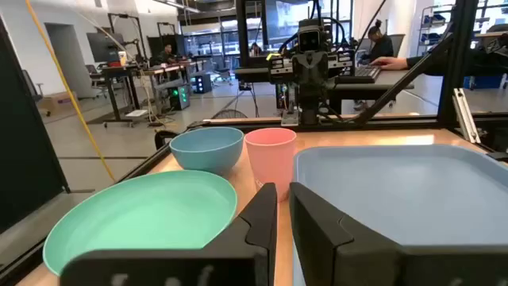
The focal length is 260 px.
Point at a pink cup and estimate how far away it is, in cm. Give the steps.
Position in the image: (275, 166)
Opposite edges: (251, 164), (292, 164)
Size in the image = 292 - 251 = 41 px
Physical size: about 6.6 cm
Depth = focal length * physical size / size in the image = 260 * 6.6 / 41 = 41.9 cm
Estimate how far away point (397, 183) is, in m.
0.448
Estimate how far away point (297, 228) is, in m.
0.091
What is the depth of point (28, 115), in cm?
196.5
